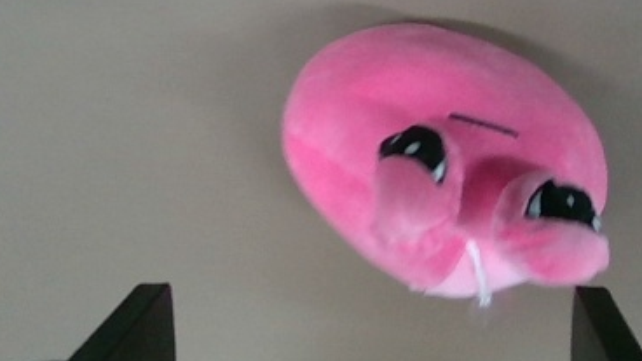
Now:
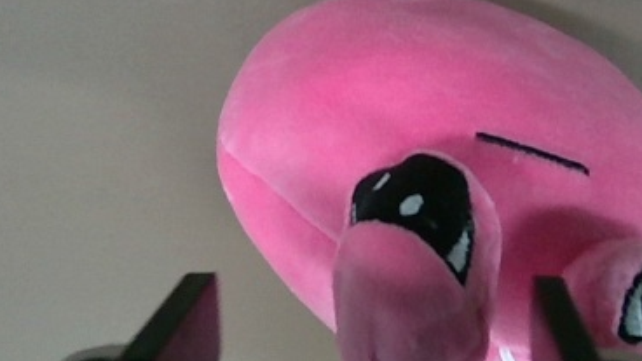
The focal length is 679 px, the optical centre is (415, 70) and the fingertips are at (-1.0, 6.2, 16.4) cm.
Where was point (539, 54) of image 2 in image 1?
[489, 67]
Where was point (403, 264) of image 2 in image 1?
[408, 175]
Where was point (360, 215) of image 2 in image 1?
[384, 155]
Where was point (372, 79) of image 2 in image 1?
[386, 84]
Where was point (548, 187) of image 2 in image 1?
[492, 144]
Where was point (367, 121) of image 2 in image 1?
[385, 109]
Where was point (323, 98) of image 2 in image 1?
[357, 96]
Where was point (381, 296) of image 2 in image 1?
[396, 190]
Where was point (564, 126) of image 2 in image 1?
[503, 109]
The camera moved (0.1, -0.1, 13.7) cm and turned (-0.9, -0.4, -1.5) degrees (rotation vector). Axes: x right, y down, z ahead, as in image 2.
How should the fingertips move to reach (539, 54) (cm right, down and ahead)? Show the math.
In image 1: (489, 67)
Lens distortion: small
Without the rotation = (489, 67) rotated by (0.9, 0.4, 1.5) degrees = (494, 58)
Parallax in x = 494 - 539 = -45 px
Pixels from centre = 494 - 415 = 79 px
Depth = (focal length * move right - pixels from centre * move ahead) / parallax = (679 * 0.1 - 79 * 13.7) / (-45) = (67.9 - 1082.3) / (-45) = -1014.4 / (-45) = 22.5 cm
Right of the camera = (x - centre x) * depth / focal length = (539 - 415) * 22.5 / 679 = 4.1 cm
Down from the camera = (y - centre y) * depth / focal length = (54 - 70) * 22.5 / 679 = -0.5 cm
Offset = (right, down, depth) - fingertips = (4.1, -0.5, 22.5) - (-1.0, 6.2, 16.4) = (5.1, -6.7, 6.1) cm
Between the fingers? no
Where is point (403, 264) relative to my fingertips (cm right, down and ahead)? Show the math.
In image 1: (408, 175)
Lens distortion: small
Without the rotation = (408, 175) rotated by (0.9, 0.4, 1.5) degrees = (410, 164)
Parallax in y = 164 - 264 = -100 px
Pixels from centre = 164 - 70 = 94 px
Depth = (focal length * move down - pixels from centre * move ahead) / parallax = (679 * (-0.1) - 94 * 13.7) / (-100) = (-67.9 - 1287.8) / (-100) = -1355.7 / (-100) = 13.6 cm
Right of the camera = (x - centre x) * depth / focal length = (403 - 415) * 13.6 / 679 = -0.2 cm
Down from the camera = (y - centre y) * depth / focal length = (264 - 70) * 13.6 / 679 = 3.9 cm
Offset = (right, down, depth) - fingertips = (-0.2, 3.9, 13.6) - (-1.0, 6.2, 16.4) = (0.8, -2.3, -2.8) cm
Between the fingers? no
